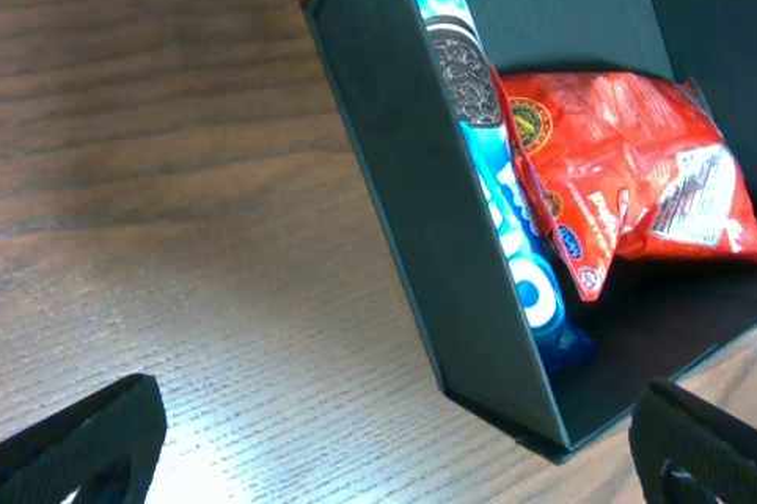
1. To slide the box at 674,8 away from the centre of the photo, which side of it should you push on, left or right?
Left
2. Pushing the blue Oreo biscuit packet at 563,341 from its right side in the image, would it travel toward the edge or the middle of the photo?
The middle
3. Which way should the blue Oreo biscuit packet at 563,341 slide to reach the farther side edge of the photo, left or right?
Left
